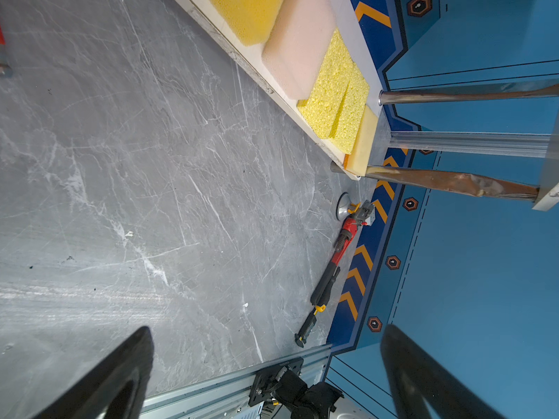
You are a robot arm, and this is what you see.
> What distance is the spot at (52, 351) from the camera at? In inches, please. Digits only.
8.6
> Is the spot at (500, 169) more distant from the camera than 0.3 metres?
Yes.
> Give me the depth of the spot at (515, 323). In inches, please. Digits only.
24.8
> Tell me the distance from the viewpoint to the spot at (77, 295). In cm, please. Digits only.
22.4
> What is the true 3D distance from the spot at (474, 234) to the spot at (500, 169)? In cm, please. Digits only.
19.9
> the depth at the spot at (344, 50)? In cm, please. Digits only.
35.1
